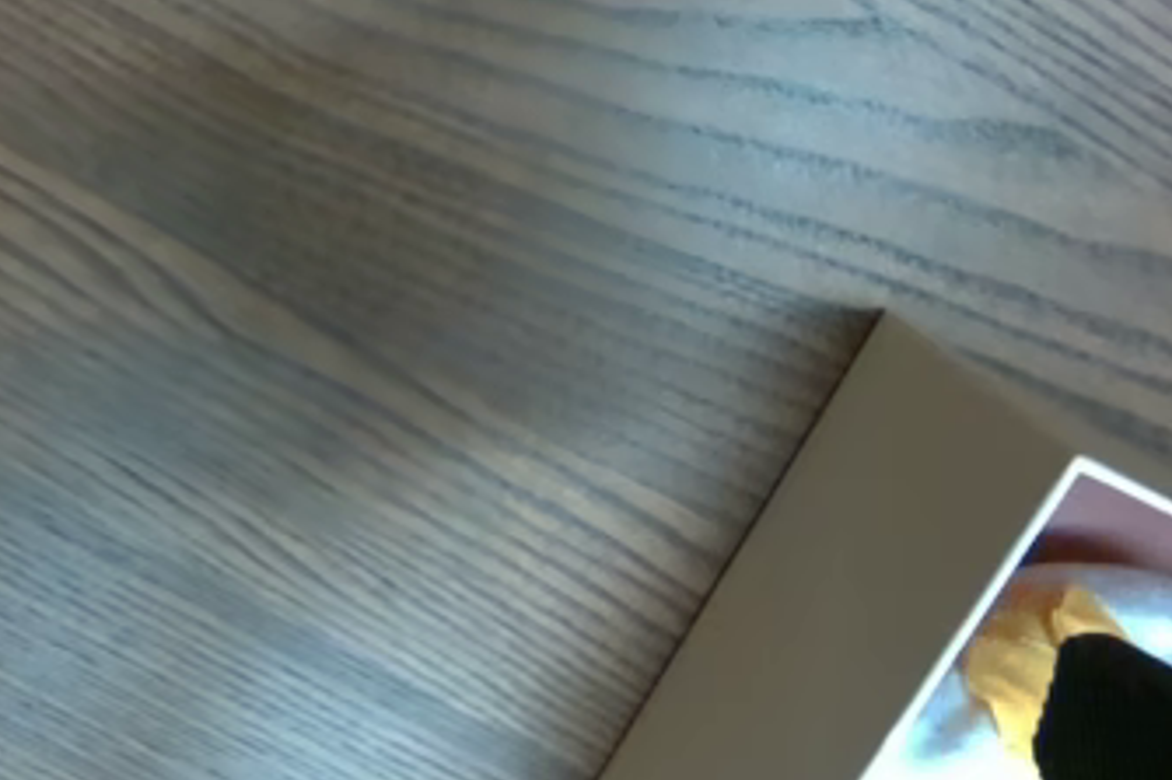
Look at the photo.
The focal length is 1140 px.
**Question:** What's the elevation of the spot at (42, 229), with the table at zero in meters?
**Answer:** approx. 0.000 metres

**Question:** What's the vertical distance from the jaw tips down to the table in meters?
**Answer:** approx. 0.168 metres

